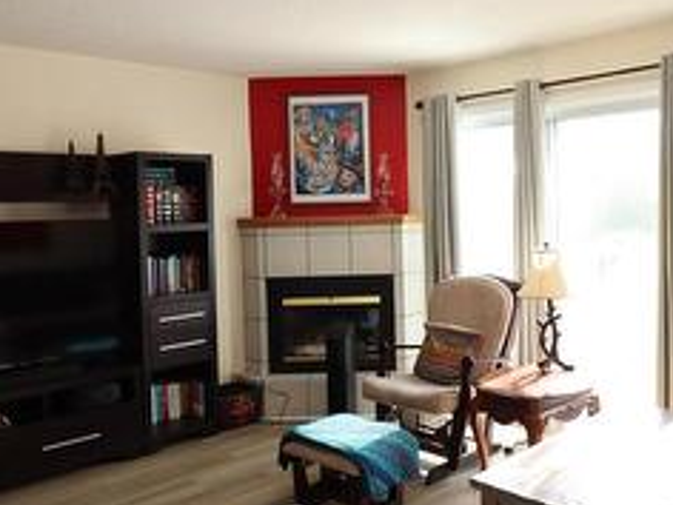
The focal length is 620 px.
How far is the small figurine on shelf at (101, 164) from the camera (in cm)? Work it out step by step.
Edge pixels: (101, 132), (101, 196)
Physical size ≈ 38.4 cm
Size in pixels = 196 − 132 = 64 px
Distance from the camera = focal length × physical size / size in pixels = 620 × 38.4 / 64 = 372.0 cm
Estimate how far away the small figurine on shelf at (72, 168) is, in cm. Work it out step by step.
Edge pixels: (72, 139), (72, 192)
Physical size ≈ 31.6 cm
Size in pixels = 192 − 139 = 53 px
Distance from the camera = focal length × physical size / size in pixels = 620 × 31.6 / 53 = 369.7 cm
